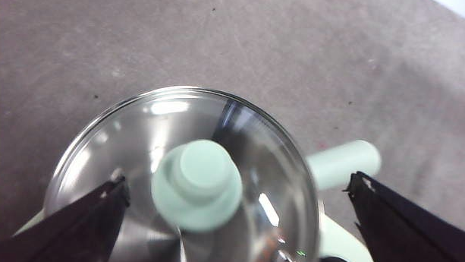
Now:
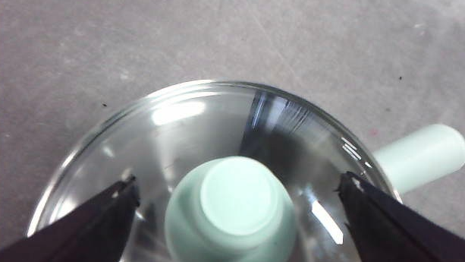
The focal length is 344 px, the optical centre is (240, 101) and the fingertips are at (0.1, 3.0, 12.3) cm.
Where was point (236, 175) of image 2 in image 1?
[204, 150]
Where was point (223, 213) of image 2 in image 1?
[194, 173]
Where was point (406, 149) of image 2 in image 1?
[334, 156]
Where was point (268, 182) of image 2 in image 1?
[224, 157]
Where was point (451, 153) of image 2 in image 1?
[367, 161]
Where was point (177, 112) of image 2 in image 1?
[164, 108]
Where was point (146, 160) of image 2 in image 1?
[136, 143]
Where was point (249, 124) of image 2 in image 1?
[220, 124]
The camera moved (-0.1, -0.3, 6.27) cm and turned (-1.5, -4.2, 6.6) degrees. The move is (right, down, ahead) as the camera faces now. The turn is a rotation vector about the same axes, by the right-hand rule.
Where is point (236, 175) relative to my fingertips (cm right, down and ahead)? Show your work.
Same point in image 1: (204, 150)
Lens distortion: small
With the camera's turn undone = (204, 150) rotated by (1.5, 4.2, -6.6) degrees = (235, 143)
Shift in y = 143 - 175 = -32 px
Pixels from centre = 143 - 101 = 42 px
Depth = (focal length * move down - pixels from centre * move ahead) / shift = (344 * (-0.3) - 42 * 6.27) / (-32) = (-103.2 - 263.34) / (-32) = -366.54 / (-32) = 11.5 cm
Right of the camera = (x - centre x) * depth / focal length = (236 - 240) * 11.5 / 344 = -0.1 cm
Down from the camera = (y - centre y) * depth / focal length = (175 - 101) * 11.5 / 344 = 2.5 cm
Offset = (right, down, depth) - fingertips = (-0.1, 2.5, 11.5) - (0.1, 3.0, 12.3) = (-0.2, -0.5, -0.8) cm
Between the fingers? yes
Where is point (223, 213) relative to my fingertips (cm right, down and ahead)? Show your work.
Same point in image 1: (194, 173)
Lens distortion: small
With the camera's turn undone = (194, 173) rotated by (1.5, 4.2, -6.6) degrees = (228, 167)
Shift in y = 167 - 213 = -46 px
Pixels from centre = 167 - 101 = 66 px
Depth = (focal length * move down - pixels from centre * move ahead) / shift = (344 * (-0.3) - 66 * 6.27) / (-46) = (-103.2 - 413.82) / (-46) = -517.02 / (-46) = 11.2 cm
Right of the camera = (x - centre x) * depth / focal length = (223 - 240) * 11.2 / 344 = -0.6 cm
Down from the camera = (y - centre y) * depth / focal length = (213 - 101) * 11.2 / 344 = 3.6 cm
Offset = (right, down, depth) - fingertips = (-0.6, 3.6, 11.2) - (0.1, 3.0, 12.3) = (-0.7, 0.6, -1.1) cm
Between the fingers? yes
